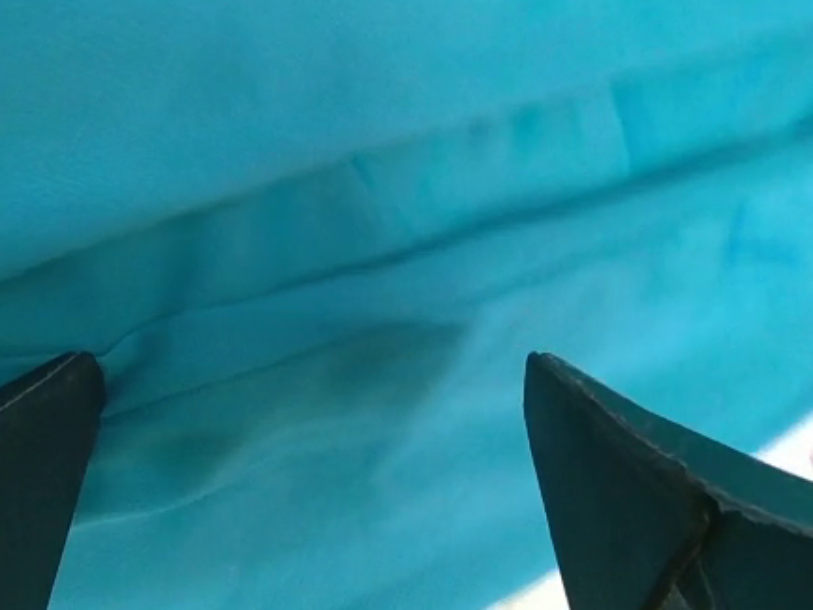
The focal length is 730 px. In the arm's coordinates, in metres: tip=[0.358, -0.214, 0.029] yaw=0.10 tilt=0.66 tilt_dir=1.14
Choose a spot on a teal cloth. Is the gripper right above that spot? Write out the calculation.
Teal cloth: at (318, 106)
Spot straight below the gripper: (284, 340)
Error right in the picture ≈ 0.007 m
Error up in the picture ≈ 0.052 m
Picture right, in the arm's axes = (cos(yaw), sin(yaw)) = (cos(0.10), sin(0.10)) = (0.995, 0.100)
Picture up, in the arm's axes = (-sin(yaw), cos(yaw)) = (-0.100, 0.995)
Move = error right * picture right + error up * picture up = 0.007 * (0.995, 0.100) + 0.052 * (-0.100, 0.995) = (0.002, 0.052) m
Goal = tip + move = (0.358, -0.214) + (0.002, 0.052) = (0.360, -0.162) m
Distance to move = sqrt(0.002^2 + 0.052^2) = 0.052 m
Lined up (within 0.02 m)? 0.052 >= 0.02, so no
